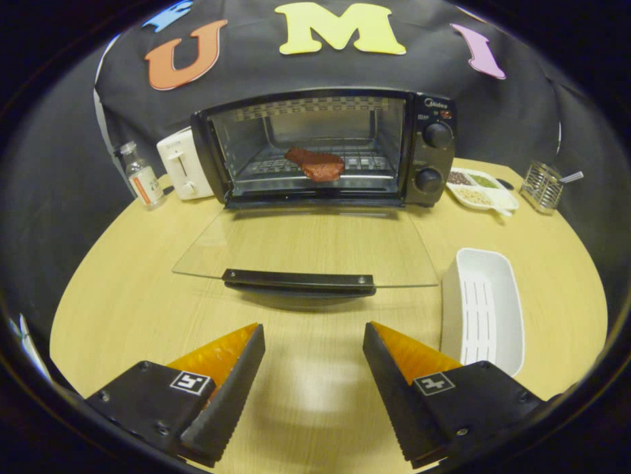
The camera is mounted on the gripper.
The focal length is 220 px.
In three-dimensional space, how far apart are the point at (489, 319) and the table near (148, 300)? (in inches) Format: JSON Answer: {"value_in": 16.1}
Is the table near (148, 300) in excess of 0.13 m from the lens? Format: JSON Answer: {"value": true}
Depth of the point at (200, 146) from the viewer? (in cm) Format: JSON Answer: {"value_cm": 25.8}
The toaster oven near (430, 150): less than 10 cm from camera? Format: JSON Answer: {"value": false}
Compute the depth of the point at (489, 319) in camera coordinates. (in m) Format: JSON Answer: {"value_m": 0.154}
